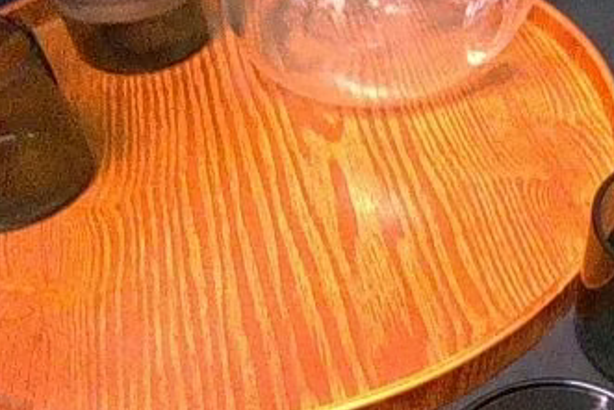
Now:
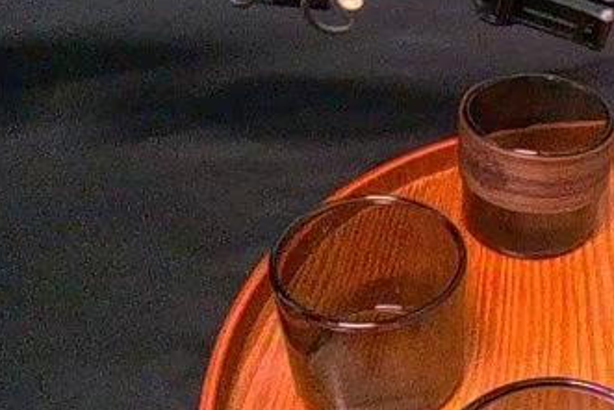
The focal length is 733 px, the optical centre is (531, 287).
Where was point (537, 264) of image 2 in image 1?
[157, 74]
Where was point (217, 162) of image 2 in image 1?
out of view
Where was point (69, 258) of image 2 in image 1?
out of view
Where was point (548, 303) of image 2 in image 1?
[171, 100]
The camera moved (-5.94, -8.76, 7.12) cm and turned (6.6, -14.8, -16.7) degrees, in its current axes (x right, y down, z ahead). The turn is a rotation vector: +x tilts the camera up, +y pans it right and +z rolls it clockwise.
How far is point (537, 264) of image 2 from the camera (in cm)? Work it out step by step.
In image 1: (157, 74)
Lens distortion: small
Corrected for the turn = (157, 74) rotated by (-6.6, 14.8, 16.7) degrees = (432, 114)
Parallax in y = 114 - 264 = -150 px
Pixels from centre = 114 - 287 = -173 px
Depth = (focal length * move down - pixels from centre * move ahead) / parallax = (733 * (-8.76) - (-173) * 7.12) / (-150) = (-6421.08 - (-1231.76)) / (-150) = -5189.32 / (-150) = 34.6 cm
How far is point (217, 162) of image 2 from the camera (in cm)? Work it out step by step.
In image 1: out of view, so can't triangulate
Estimated depth: about 38.9 cm
